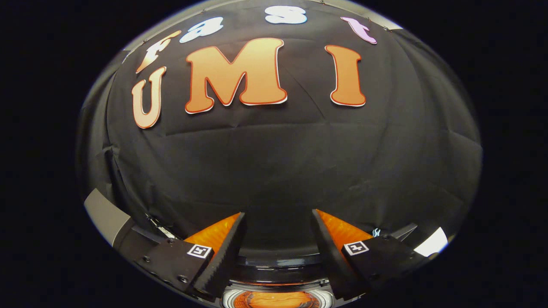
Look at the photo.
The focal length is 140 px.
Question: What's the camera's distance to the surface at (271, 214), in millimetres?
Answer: 592 mm from the camera.

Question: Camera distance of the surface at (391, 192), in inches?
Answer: Roughly 23 in.

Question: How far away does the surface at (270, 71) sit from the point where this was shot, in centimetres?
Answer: It's roughly 39 cm from the lens.

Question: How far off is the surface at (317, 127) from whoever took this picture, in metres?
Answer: It's 0.45 m away.

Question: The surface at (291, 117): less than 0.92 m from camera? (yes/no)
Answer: Yes

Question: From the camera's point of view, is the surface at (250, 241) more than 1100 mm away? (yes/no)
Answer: No

